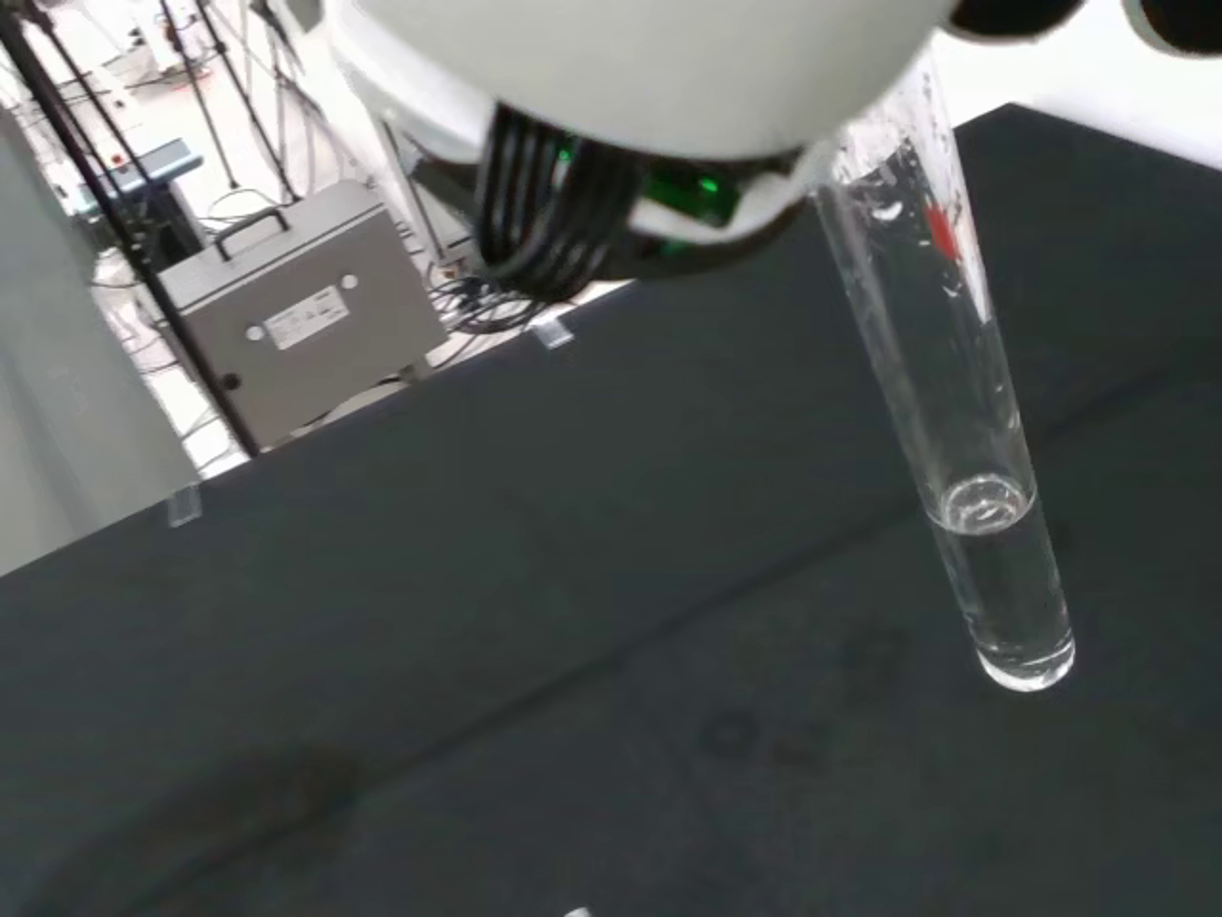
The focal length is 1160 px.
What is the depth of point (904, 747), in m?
0.469
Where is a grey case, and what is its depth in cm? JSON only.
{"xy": [306, 318], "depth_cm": 205.7}
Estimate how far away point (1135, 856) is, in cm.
40.8
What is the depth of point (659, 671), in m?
0.538
